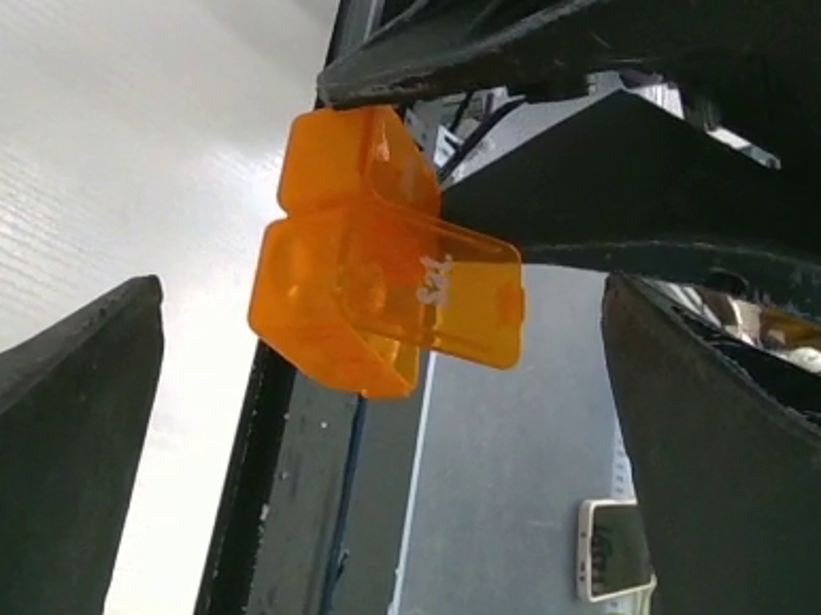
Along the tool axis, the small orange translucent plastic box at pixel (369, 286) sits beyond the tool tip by 1 centimetre.
